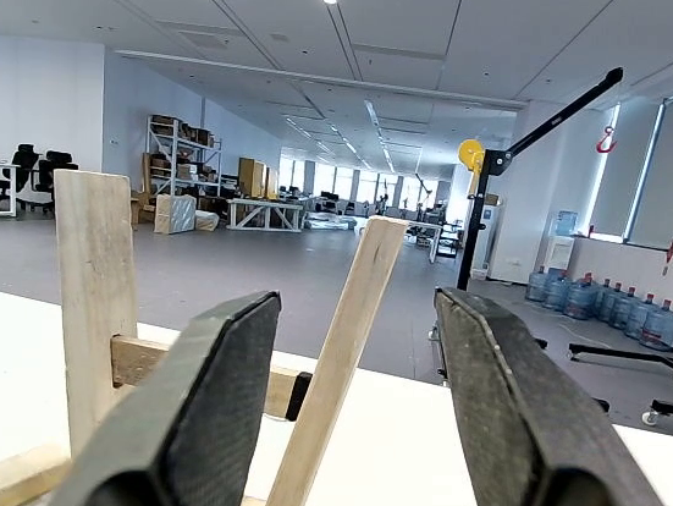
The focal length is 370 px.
> What's the camera depth reading for the spot at (45, 480)?
26.5 centimeters.
> please estimate depth for the spot at (407, 490)
30.2 centimeters.
> For the log: distance between the spot at (103, 367) and the spot at (407, 490)?
25.4 centimeters.
> Does the spot at (49, 488) or the spot at (103, 367) sit farther from the camera?
The spot at (49, 488).
> Report the depth value at the spot at (77, 229).
20.1 centimeters.
> camera to the spot at (240, 405) distance pls
7.4 centimeters.
